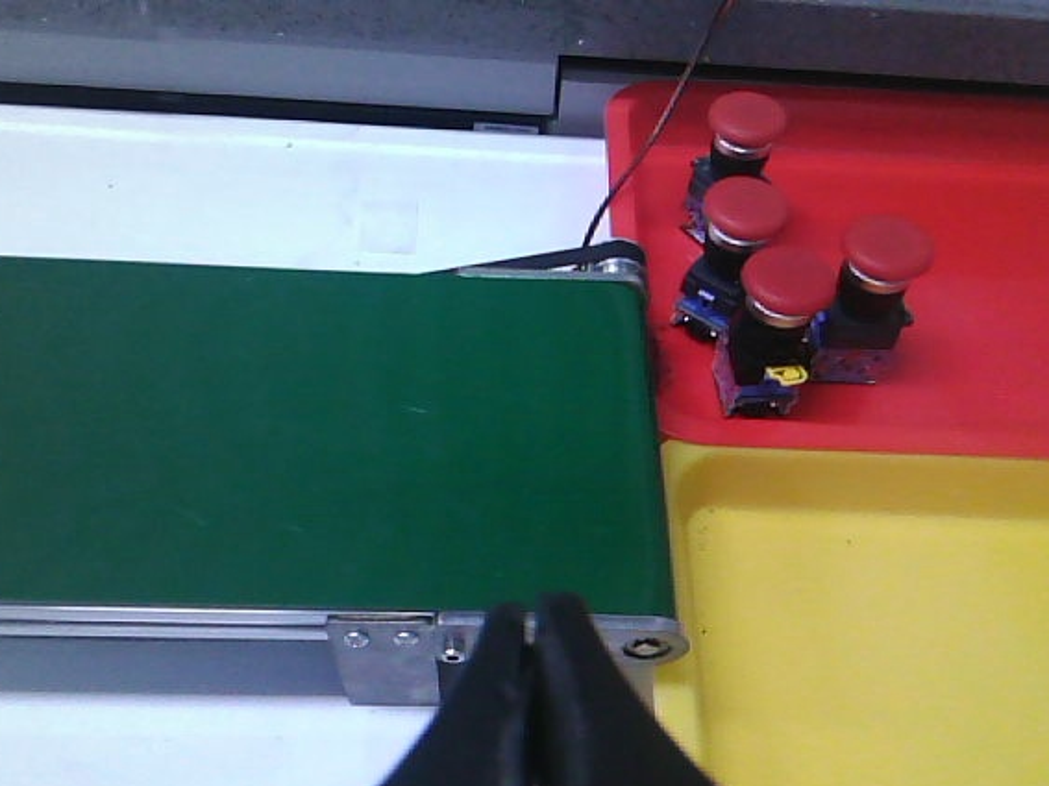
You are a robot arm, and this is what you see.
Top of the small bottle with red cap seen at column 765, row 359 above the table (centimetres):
8.0
